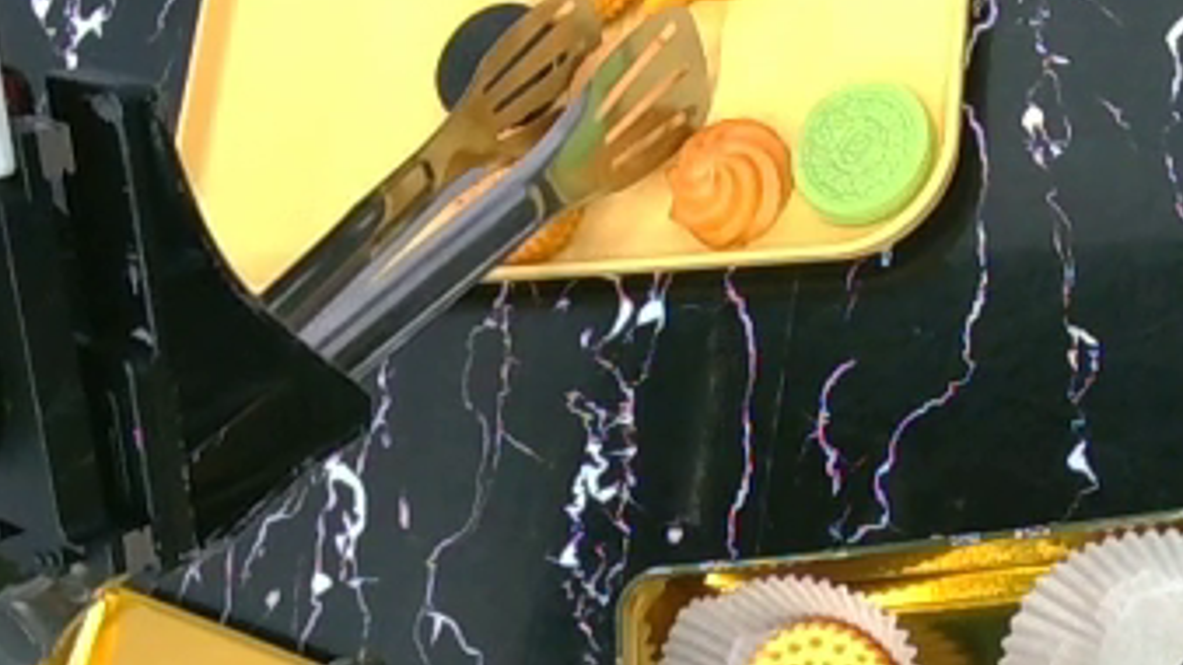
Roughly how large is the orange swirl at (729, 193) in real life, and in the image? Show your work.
Actual size ~ 3.9 cm
Opposite edges: (729, 120), (729, 246)
Size in the image = 246 - 120 = 126 px
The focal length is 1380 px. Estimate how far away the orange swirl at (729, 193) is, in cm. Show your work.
Depth = focal length * actual size / size in the image = 1380 * 3.9 / 126 = 42.7 cm
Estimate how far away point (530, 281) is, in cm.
45.7
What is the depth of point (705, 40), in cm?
44.5
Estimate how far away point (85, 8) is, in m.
0.574
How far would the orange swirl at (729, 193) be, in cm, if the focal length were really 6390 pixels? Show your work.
Depth = focal length * actual size / size in the image = 6390 * 3.9 / 126 = 197.8 cm
